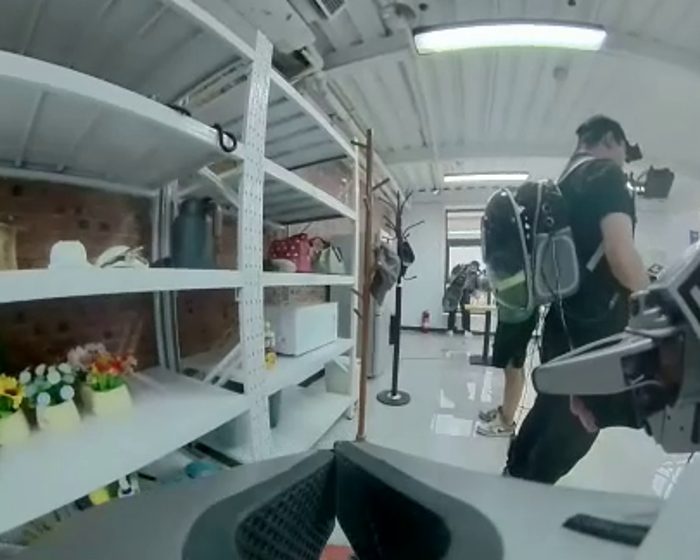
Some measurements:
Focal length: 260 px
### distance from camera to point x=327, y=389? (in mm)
1825 mm

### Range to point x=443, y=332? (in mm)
5049 mm

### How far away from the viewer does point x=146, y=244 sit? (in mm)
1033 mm

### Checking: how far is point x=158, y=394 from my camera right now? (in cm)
71.5 cm

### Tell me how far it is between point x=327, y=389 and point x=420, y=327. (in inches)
148.1 in

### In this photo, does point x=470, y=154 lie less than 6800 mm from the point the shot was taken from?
yes

